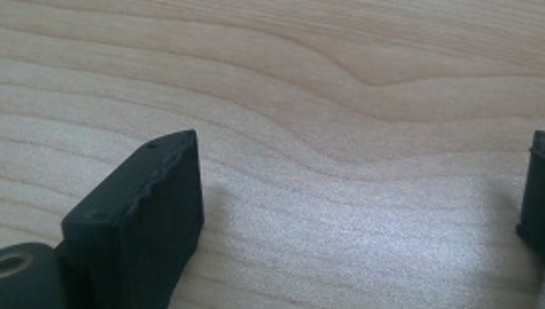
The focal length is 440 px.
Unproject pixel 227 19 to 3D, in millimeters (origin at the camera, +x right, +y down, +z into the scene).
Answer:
(-14, -42, 136)

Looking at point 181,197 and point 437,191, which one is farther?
point 437,191

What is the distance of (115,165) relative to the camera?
0.117 m

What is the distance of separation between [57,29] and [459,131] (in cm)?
12.4

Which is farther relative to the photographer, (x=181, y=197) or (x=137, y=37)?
(x=137, y=37)

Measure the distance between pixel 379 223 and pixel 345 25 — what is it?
2.46 inches

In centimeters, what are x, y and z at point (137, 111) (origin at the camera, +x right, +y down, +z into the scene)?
(-3.6, -1.2, 12.4)

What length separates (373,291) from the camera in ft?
0.318

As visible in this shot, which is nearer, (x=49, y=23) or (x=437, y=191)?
(x=437, y=191)

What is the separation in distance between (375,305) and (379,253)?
12mm

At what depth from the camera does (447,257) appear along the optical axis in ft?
0.322

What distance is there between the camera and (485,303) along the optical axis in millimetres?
93

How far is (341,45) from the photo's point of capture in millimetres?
127

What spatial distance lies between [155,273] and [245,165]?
0.146 ft

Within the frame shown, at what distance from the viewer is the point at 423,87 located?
118 millimetres

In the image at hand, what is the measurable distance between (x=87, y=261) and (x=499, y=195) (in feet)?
0.297

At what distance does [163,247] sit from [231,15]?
8.4 cm

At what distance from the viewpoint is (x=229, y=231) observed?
10.7 cm

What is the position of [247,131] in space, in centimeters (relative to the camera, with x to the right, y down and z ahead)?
(-0.6, -0.6, 11.8)

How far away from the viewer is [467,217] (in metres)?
0.101

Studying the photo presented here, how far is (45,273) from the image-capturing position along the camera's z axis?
0.062 m

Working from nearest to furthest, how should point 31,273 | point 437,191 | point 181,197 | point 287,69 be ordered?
point 31,273 < point 181,197 < point 437,191 < point 287,69

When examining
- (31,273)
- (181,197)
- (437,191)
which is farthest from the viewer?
(437,191)
